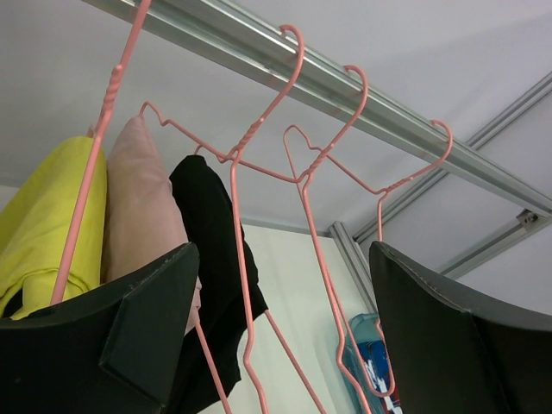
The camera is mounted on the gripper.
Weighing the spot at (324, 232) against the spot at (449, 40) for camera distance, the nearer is the spot at (449, 40).
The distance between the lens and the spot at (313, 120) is six hundred ninety-one millimetres.
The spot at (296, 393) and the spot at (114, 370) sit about six hundred forty-two millimetres from each other.
